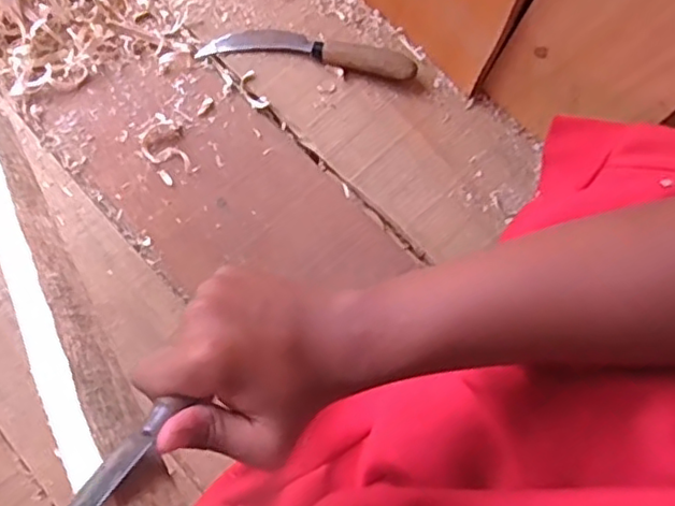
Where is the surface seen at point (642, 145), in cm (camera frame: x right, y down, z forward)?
(21.1, -7.7, 48.7)

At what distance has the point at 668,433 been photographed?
1.307ft

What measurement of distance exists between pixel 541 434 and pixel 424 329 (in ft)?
0.395

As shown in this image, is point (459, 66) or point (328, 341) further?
point (459, 66)

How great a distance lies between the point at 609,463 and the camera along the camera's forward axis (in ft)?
1.352

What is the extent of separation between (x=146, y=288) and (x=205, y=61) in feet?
0.760

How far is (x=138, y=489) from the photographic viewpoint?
0.310 meters

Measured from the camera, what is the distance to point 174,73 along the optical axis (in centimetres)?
62.3

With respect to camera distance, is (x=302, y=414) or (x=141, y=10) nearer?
(x=302, y=414)

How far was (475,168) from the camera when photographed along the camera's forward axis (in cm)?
62.4

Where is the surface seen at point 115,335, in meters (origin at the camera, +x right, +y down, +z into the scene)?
(-0.188, 0.070, 0.549)

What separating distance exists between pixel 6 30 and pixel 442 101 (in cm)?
42.6

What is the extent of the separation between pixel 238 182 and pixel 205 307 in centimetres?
27.9

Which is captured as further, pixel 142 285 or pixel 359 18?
pixel 359 18

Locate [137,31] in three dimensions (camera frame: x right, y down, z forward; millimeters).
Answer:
(-199, -220, 627)

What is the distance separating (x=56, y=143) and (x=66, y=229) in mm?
89

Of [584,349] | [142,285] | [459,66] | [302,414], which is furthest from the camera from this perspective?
[459,66]

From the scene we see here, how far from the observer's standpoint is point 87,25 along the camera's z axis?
0.616m

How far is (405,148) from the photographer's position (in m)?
0.621

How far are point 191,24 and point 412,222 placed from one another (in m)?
0.294

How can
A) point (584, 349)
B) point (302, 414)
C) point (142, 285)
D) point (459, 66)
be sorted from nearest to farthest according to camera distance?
point (302, 414) → point (584, 349) → point (142, 285) → point (459, 66)

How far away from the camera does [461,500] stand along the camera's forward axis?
0.443 meters

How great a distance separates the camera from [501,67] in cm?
59.6
